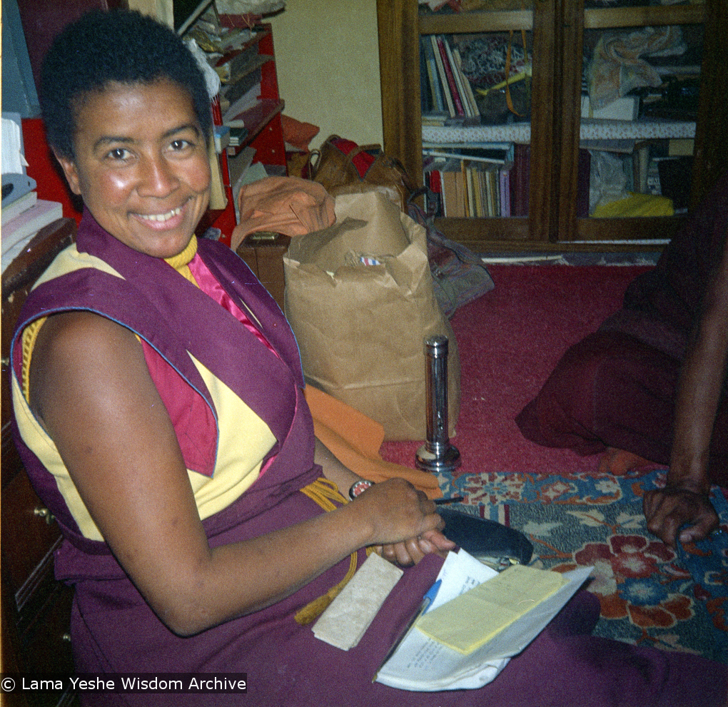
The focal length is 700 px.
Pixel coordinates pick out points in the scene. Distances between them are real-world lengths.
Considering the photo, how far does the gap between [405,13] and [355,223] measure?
4.85 feet

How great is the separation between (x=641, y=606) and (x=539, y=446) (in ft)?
2.13

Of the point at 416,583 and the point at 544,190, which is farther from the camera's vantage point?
the point at 544,190

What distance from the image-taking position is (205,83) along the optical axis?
99 cm

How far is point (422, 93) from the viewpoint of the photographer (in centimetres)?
322

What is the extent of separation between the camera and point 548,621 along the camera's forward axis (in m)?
0.87

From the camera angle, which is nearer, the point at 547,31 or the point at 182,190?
the point at 182,190

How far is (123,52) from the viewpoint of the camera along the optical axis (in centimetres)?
83

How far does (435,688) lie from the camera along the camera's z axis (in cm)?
78

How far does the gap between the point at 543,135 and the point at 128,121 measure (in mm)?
2611

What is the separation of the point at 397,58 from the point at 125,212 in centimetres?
247

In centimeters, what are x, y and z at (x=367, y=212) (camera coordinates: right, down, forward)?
(1, -41, 205)

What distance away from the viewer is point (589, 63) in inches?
122

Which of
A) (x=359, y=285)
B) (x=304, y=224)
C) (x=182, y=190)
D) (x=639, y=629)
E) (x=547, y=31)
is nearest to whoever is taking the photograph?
(x=182, y=190)

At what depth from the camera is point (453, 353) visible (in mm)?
1935

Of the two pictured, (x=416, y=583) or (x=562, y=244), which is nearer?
(x=416, y=583)

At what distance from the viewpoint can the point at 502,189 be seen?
10.8 ft

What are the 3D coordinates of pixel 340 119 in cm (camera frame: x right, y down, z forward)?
(-12, -117, 348)

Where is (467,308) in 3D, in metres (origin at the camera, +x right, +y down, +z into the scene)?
(0.43, -0.19, 2.88)

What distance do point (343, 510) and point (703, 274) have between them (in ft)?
4.00

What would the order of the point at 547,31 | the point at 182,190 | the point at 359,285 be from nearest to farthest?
1. the point at 182,190
2. the point at 359,285
3. the point at 547,31

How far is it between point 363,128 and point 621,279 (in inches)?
57.0

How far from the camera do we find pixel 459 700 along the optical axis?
31.6 inches
